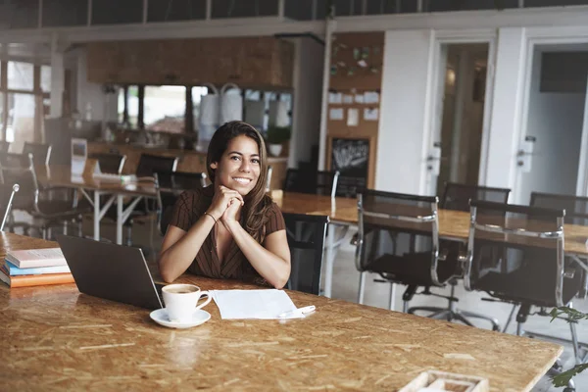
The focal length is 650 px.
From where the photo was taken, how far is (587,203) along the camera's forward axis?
162 inches

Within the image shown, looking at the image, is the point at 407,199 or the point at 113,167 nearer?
the point at 407,199

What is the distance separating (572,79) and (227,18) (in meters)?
4.00

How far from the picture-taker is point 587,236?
3.58 m

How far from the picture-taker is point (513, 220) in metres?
3.18

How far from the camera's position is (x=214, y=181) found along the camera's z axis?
2.25 metres

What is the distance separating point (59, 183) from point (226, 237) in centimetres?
335

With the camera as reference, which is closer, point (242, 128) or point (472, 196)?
point (242, 128)

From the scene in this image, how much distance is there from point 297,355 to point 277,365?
0.07m

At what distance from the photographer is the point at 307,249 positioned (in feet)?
7.44

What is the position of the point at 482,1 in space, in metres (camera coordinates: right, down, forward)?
(1.84, -1.90, 6.35)

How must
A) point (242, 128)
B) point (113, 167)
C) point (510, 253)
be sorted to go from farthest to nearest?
point (113, 167), point (510, 253), point (242, 128)

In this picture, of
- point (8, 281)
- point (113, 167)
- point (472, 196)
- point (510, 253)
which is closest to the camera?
point (8, 281)

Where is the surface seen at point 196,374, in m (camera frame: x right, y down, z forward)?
(-0.18, 0.33, 1.18)

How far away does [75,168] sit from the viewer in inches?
222

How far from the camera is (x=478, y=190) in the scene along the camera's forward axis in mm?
4559

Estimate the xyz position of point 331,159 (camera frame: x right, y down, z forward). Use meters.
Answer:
(0.42, -0.41, 7.24)

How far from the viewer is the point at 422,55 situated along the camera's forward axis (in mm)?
6633

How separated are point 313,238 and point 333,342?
2.75 ft

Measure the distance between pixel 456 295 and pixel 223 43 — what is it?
14.3 feet

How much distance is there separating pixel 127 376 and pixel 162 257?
881 mm

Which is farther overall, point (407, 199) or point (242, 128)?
point (407, 199)

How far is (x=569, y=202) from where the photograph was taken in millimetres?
4152
